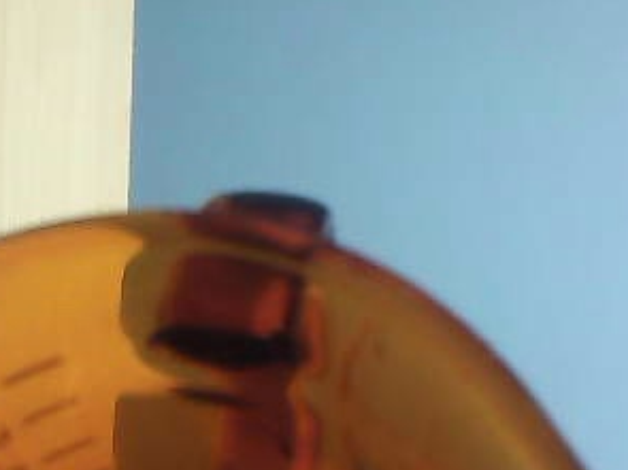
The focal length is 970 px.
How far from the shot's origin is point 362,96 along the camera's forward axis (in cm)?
65.4

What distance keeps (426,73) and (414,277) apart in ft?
0.45

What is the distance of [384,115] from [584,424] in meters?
0.23

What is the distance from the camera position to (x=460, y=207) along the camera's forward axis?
0.63 metres

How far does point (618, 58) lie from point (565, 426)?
23.2 centimetres

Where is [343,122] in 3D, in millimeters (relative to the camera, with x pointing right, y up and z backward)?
(20, 77, -655)

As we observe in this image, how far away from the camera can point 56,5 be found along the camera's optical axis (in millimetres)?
589

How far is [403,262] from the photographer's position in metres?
0.63

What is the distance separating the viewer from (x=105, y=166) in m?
0.65

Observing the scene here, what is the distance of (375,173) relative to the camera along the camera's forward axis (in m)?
0.64

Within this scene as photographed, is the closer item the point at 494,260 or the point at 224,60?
the point at 494,260

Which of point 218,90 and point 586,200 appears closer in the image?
point 586,200

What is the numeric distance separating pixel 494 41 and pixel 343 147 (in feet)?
0.40

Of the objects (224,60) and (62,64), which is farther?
(224,60)

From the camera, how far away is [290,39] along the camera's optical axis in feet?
2.21

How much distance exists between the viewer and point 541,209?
24.16 inches

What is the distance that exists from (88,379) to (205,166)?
23.85 inches

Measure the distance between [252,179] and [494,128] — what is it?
0.17m

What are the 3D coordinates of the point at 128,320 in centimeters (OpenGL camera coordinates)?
(-1.4, -0.7, -7.5)

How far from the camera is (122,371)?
0.08m

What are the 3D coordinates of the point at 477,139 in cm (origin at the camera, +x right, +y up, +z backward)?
(10.7, 6.2, -63.0)
